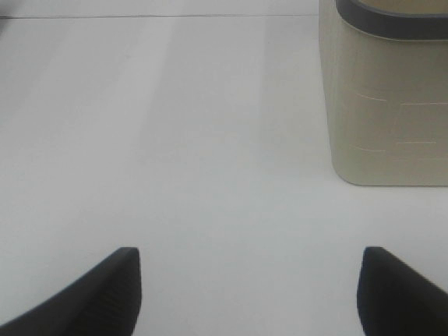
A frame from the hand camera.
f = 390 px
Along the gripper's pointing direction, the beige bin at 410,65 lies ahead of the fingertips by 8.4 inches.
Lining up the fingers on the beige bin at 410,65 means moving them 5.1 inches right and 1.6 inches up.
